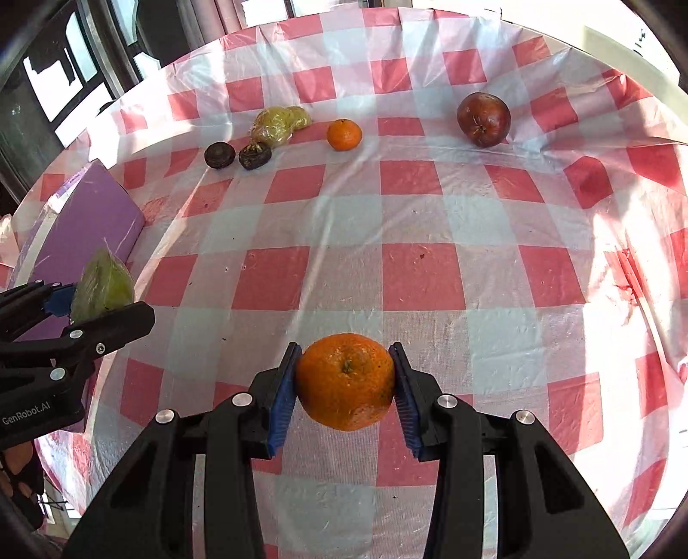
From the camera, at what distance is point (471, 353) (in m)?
0.149

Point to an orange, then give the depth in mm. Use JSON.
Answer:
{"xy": [346, 381], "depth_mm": 90}

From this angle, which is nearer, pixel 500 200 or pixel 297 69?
pixel 500 200

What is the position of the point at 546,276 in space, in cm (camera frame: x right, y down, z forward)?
(15.7, -0.7, 16.4)

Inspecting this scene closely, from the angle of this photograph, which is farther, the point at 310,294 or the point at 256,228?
the point at 256,228

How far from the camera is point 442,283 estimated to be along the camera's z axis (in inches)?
6.88

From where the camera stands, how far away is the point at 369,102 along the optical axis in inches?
12.41

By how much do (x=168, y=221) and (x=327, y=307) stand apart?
0.237 metres

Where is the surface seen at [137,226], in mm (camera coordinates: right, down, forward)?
(-268, -77, 258)

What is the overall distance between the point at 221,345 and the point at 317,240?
0.361 feet

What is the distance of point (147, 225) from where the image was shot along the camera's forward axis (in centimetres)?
27.1

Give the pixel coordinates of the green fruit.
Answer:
(102,286)

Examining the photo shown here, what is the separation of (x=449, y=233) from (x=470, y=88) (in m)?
0.261

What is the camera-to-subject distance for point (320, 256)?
0.200m

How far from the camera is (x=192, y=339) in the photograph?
180 millimetres

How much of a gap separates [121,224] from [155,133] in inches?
8.66

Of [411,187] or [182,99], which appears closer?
[411,187]

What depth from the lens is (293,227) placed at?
0.720ft

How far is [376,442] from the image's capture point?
13.2 cm
